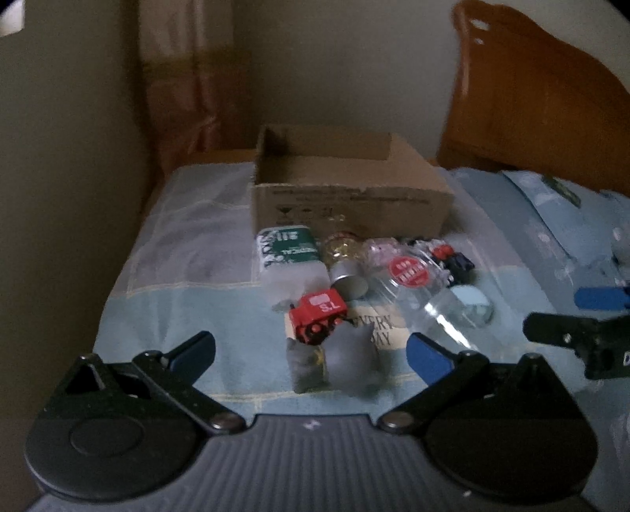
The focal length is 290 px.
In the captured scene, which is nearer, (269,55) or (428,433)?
(428,433)

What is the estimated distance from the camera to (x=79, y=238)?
16.44 inches

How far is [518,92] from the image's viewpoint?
2.184ft

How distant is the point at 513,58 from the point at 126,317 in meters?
1.19

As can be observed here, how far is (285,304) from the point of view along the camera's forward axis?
28.2 cm

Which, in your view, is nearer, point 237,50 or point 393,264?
point 393,264

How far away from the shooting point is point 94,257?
1.536ft

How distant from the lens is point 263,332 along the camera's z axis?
265 millimetres

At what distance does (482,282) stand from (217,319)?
317 millimetres

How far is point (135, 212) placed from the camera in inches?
24.74

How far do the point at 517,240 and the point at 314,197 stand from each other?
571 mm

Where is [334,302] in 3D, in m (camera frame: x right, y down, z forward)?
(0.020, 0.034, 0.263)

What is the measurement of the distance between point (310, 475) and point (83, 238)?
0.59m

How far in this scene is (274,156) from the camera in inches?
20.32

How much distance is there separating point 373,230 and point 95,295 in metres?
0.53

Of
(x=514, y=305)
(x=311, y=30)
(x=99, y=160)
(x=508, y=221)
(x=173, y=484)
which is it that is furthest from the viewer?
(x=311, y=30)

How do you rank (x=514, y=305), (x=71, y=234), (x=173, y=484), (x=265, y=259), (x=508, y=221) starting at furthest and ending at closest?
(x=508, y=221)
(x=71, y=234)
(x=514, y=305)
(x=265, y=259)
(x=173, y=484)

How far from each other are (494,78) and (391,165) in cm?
59.3

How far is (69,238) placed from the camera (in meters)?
0.39

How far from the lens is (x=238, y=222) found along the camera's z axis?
0.38m

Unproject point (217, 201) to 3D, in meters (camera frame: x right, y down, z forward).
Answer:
(-0.138, -0.092, 0.406)

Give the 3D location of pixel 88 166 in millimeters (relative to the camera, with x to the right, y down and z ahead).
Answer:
(-429, -187, 418)

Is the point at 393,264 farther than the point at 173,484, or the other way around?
the point at 393,264
